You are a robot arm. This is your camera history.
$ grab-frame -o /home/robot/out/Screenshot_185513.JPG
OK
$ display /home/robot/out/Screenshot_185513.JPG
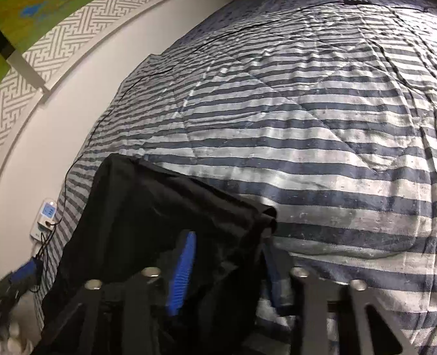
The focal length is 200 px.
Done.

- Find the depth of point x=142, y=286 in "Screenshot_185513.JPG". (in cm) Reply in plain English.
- Estimated at 6.3 centimeters.
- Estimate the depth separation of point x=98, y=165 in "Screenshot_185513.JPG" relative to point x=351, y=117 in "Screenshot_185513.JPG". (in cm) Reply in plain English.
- About 22.7 centimeters.
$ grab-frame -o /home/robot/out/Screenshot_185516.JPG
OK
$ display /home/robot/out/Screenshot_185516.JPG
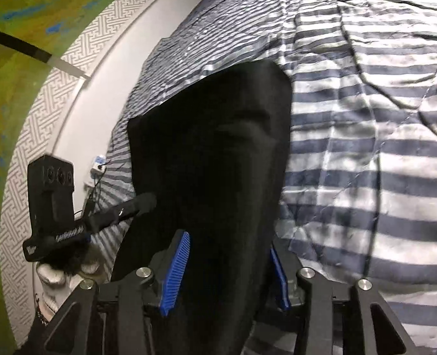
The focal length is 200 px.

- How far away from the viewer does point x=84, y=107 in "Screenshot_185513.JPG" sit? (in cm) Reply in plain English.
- Estimated at 50.8 centimeters.
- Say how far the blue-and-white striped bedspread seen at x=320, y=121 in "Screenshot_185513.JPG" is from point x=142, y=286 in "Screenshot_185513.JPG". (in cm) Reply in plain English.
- Looks like 16.8 centimeters.
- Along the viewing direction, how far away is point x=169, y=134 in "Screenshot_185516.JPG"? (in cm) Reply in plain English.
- Roughly 20.2 centimeters from the viewpoint.
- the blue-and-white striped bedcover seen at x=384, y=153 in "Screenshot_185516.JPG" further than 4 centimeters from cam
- Yes
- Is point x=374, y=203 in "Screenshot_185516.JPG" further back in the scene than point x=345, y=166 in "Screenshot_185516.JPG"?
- No
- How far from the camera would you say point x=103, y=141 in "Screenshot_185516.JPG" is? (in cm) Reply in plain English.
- It's roughly 71.6 centimeters from the lens.
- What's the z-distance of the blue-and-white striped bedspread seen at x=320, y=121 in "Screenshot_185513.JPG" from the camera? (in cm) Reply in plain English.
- It's roughly 14.9 centimeters from the lens.
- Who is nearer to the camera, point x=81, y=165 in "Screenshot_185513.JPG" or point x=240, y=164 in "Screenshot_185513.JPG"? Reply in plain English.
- The nearer one is point x=240, y=164 in "Screenshot_185513.JPG".
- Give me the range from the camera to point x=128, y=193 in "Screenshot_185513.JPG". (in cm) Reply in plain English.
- Point x=128, y=193 in "Screenshot_185513.JPG" sits about 18.3 centimeters away.
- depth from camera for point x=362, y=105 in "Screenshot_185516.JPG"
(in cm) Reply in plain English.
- 10.5 centimeters.
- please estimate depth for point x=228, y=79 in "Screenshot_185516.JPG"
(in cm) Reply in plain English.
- Looks like 14.1 centimeters.
